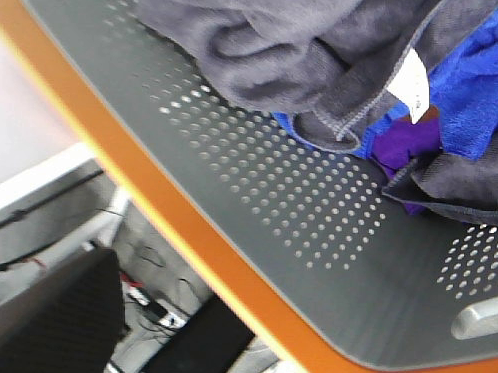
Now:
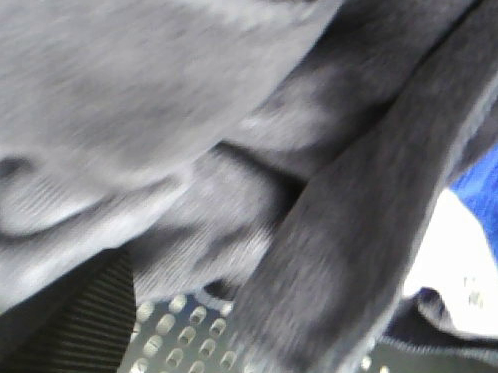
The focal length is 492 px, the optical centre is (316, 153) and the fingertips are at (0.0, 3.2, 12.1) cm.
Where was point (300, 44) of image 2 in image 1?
out of view
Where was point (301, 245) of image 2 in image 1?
[352, 77]
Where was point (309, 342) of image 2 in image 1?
[345, 109]
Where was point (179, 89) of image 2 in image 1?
out of view
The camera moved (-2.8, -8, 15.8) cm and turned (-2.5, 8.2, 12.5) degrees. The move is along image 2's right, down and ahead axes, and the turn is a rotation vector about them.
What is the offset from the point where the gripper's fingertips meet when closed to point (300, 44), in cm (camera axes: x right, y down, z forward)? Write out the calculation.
In image 1: out of view, so can't triangulate
Depth by eye ≈ 10.3 cm
Right of the camera = (x − centre x) × depth / focal length = (300 − 316) × 10.3 / 492 = -0.3 cm
Down from the camera = (y − centre y) × depth / focal length = (44 − 153) × 10.3 / 492 = -2.3 cm
Offset = (right, down, depth) − fingertips = (-0.3, -2.3, 10.3) − (0.0, 3.2, 12.1) = (-0.3, -5.5, -1.8) cm
Between the fingers? no
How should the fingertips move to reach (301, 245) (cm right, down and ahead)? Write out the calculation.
In image 1: (352, 77)
Lens distortion: small
Without the rotation = (352, 77) rotated by (2.5, -8.2, -12.5) degrees = (262, 56)
Disparity in y = 56 − 245 = -189 px
Pixels from centre = 56 − 153 = -97 px
Depth = (focal length × move down − pixels from centre × move ahead) / disparity = (492 × (-8) − (-97) × 15.8) / (-189) = (-3936 − (-1532.6)) / (-189) = -2403.4 / (-189) = 12.7 cm
Right of the camera = (x − centre x) × depth / focal length = (301 − 316) × 12.7 / 492 = -0.4 cm
Down from the camera = (y − centre y) × depth / focal length = (245 − 153) × 12.7 / 492 = 2.4 cm
Offset = (right, down, depth) − fingertips = (-0.4, 2.4, 12.7) − (0.0, 3.2, 12.1) = (-0.4, -0.8, 0.6) cm
Between the fingers? maybe
